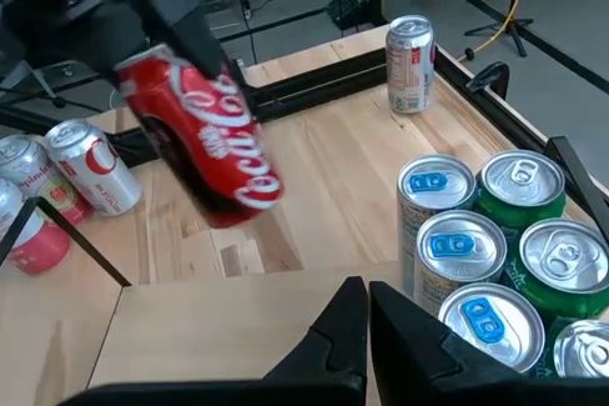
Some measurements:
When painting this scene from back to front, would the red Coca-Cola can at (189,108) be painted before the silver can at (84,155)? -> no
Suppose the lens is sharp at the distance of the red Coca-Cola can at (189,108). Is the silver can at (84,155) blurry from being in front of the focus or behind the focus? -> behind the focus
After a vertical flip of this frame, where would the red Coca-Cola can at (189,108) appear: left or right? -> left
